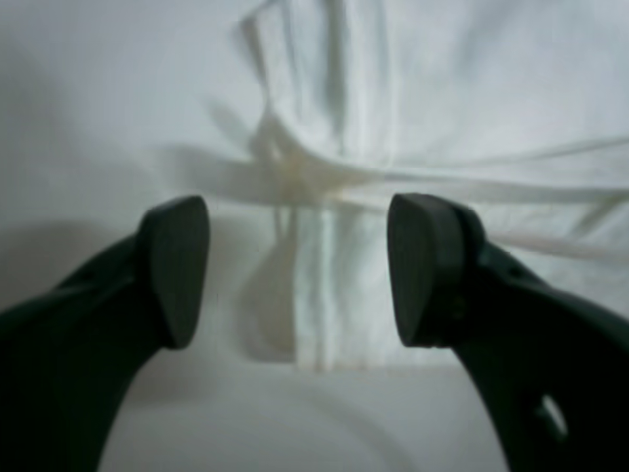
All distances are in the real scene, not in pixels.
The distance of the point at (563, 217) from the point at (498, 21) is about 99 mm.
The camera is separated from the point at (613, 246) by 167 mm.
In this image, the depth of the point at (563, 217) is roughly 170 mm.
